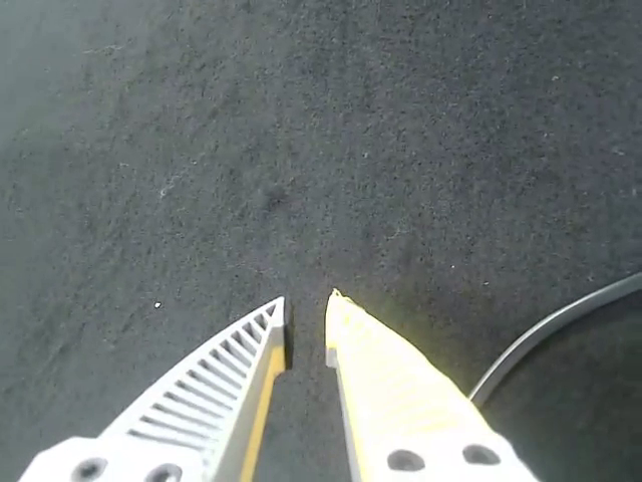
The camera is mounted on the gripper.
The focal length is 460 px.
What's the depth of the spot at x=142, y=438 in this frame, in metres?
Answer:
0.080 metres
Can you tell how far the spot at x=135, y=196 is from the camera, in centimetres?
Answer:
21.1 centimetres
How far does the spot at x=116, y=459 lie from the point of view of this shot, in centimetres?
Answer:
7.2 centimetres
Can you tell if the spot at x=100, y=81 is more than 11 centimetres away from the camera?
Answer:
yes
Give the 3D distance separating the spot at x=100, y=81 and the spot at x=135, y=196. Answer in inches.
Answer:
3.0 inches
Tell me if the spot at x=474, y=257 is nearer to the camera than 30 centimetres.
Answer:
yes
